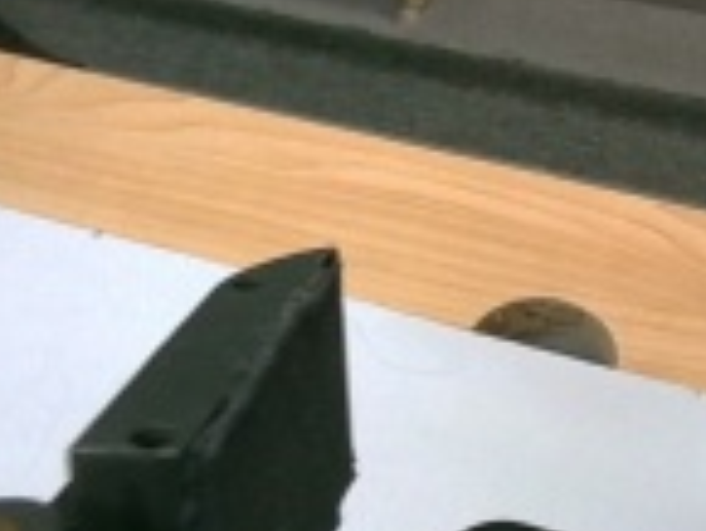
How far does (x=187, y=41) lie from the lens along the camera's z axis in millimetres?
1593

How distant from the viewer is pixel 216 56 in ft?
5.131

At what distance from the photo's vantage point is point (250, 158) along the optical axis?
42.4 centimetres

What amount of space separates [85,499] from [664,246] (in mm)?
320

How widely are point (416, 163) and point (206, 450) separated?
34.6 centimetres

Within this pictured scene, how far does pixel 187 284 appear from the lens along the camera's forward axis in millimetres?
350

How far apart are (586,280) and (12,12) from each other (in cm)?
148.5

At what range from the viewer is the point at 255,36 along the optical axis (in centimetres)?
159.1

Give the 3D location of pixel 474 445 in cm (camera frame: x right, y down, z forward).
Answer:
(3.5, 5.0, 29.4)

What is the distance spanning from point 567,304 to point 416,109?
1114mm

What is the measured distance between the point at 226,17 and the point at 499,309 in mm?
1347

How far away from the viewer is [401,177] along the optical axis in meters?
0.407

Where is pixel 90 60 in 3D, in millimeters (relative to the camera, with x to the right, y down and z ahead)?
(-352, -286, 1580)

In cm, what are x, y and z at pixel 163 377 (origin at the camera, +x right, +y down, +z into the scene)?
(-1.3, 0.8, 8.2)

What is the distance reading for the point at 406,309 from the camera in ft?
1.187

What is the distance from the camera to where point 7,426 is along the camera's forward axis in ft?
1.048

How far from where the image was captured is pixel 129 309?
0.345 m
